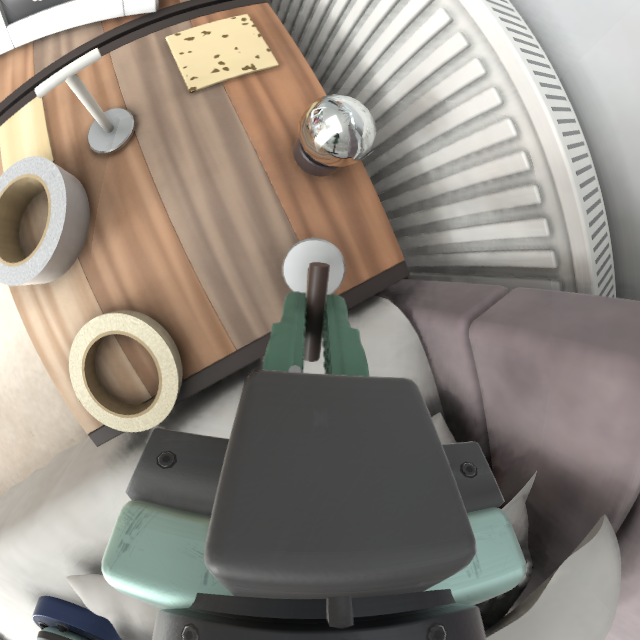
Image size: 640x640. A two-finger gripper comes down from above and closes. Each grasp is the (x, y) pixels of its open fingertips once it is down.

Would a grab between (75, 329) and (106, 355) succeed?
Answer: Yes

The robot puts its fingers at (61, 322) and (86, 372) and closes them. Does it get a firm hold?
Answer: No

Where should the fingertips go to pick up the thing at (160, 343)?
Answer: [[84, 315], [110, 349]]

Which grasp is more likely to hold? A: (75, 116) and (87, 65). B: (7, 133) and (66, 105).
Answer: A

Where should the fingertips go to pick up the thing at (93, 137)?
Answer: [[44, 123], [119, 60]]

